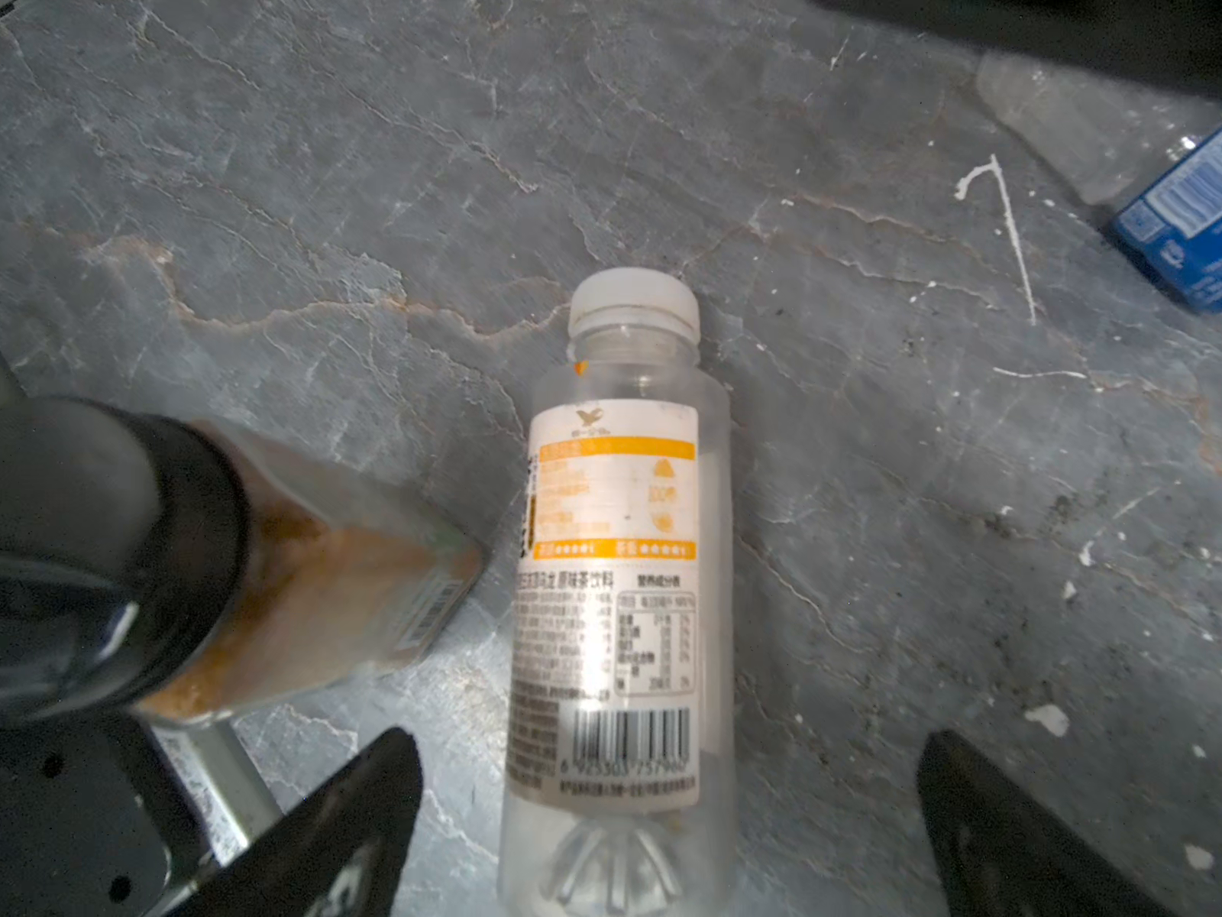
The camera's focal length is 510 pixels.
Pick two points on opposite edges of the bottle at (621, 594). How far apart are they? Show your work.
Real size ≈ 5.1 cm
Endpoints: (517, 589), (729, 600)
Size in pixels = √((729 − 517)² + (600 − 589)²) = 212 px
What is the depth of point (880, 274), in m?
0.196
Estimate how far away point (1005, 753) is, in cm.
15.9
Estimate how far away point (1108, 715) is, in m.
0.161
